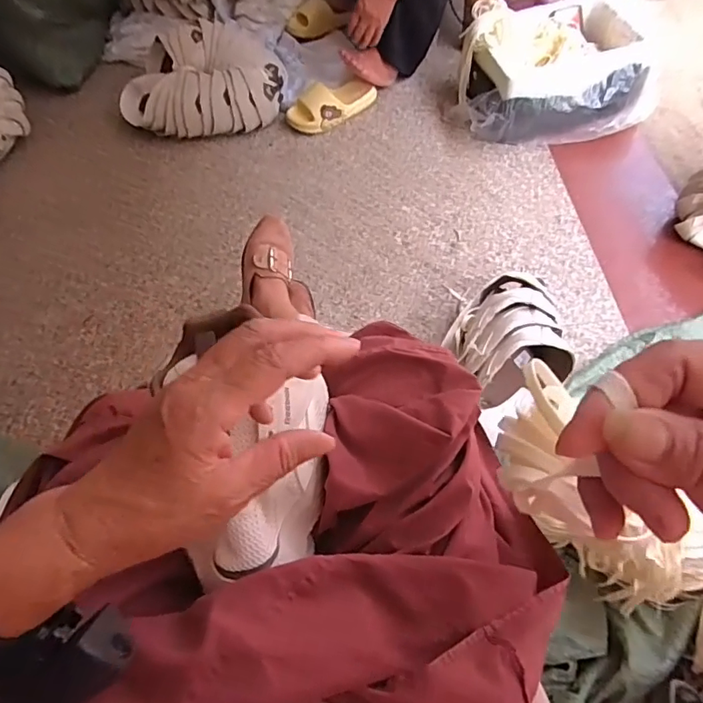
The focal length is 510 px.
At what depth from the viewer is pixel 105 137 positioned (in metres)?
1.30

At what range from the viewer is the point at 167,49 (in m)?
1.31

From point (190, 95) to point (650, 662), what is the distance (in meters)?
1.40

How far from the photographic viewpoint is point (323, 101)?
1.25 metres

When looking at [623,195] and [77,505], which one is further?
[623,195]

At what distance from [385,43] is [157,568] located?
1281mm

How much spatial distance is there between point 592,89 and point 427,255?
53.1 centimetres

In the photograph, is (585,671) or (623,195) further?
(623,195)

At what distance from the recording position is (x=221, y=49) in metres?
1.30

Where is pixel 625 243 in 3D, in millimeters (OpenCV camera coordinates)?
(579, -228, 1069)

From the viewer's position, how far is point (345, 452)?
0.40 m

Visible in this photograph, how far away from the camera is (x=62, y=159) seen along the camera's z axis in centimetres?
128.3

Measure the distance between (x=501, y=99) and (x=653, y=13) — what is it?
476 mm

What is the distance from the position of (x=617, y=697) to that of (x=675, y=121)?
1.25 m

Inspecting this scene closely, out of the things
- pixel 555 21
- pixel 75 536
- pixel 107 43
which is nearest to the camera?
pixel 75 536

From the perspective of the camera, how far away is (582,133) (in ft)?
3.84

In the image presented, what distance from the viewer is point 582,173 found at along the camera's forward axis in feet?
3.79

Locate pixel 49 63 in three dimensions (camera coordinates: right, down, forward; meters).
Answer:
(-0.805, -0.768, 1.350)

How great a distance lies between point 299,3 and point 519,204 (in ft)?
3.23

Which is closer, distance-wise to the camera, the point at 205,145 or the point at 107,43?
the point at 205,145

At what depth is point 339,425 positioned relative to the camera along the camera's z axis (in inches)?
16.53

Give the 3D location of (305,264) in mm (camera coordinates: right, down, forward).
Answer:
(-98, -184, 1069)

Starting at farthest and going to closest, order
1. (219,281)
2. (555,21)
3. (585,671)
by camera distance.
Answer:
(555,21) → (219,281) → (585,671)
